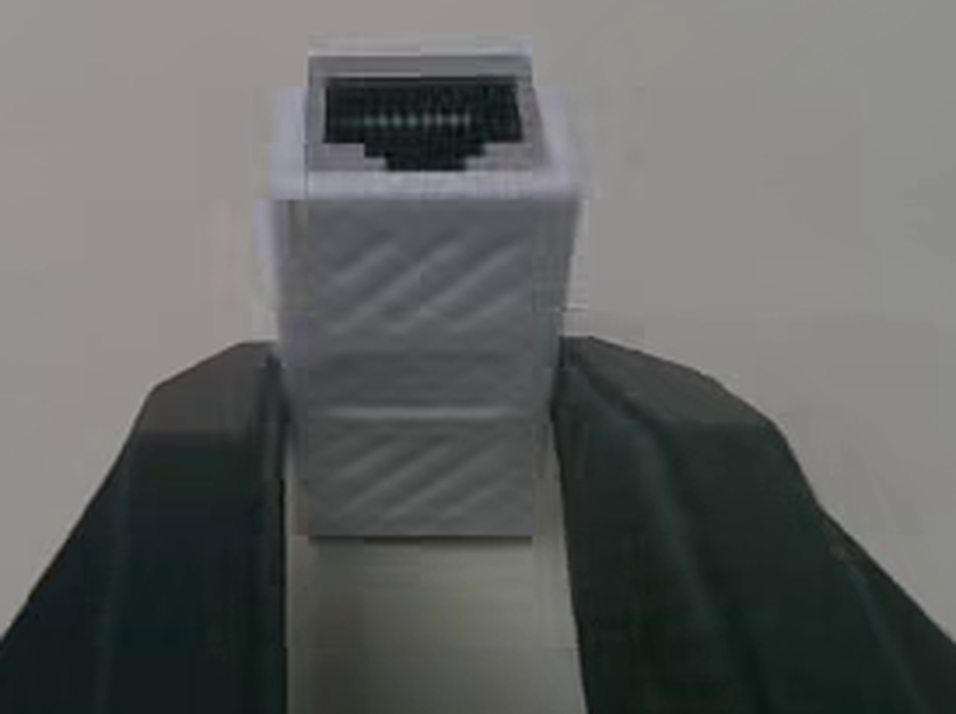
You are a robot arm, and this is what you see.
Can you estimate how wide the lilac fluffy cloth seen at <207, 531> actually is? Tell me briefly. This photo doesn't show any lilac fluffy cloth.
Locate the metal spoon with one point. I can't tell, because I don't see any metal spoon.
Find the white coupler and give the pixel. <411, 236>
